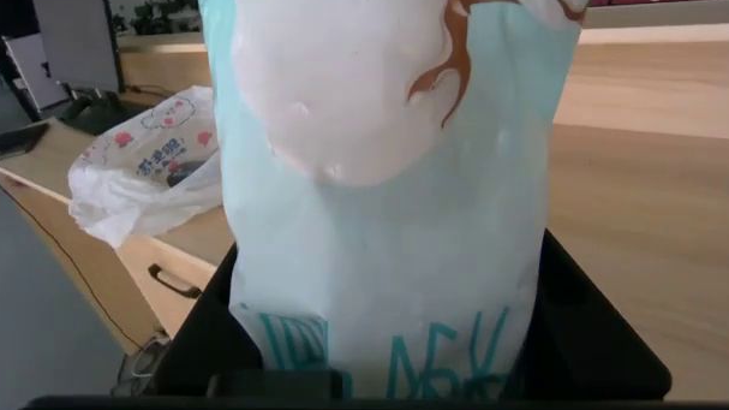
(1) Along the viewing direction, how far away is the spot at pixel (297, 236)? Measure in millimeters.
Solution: 67 millimeters.
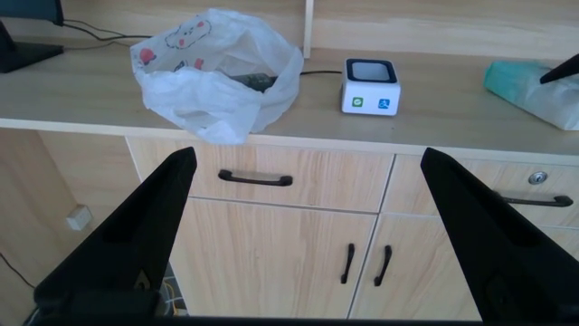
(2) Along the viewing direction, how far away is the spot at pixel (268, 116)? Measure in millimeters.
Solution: 457 millimeters.
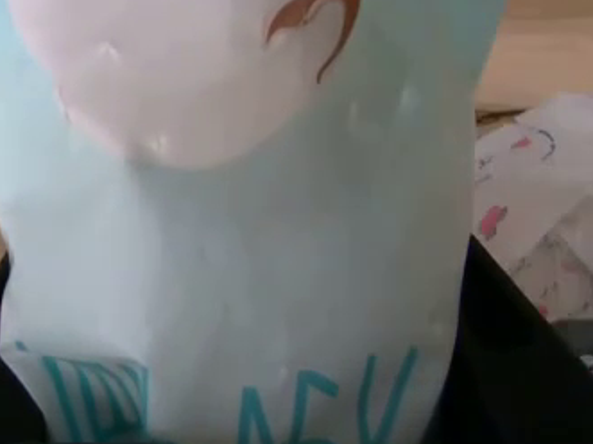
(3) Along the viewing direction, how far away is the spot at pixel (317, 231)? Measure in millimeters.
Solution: 66 millimeters.
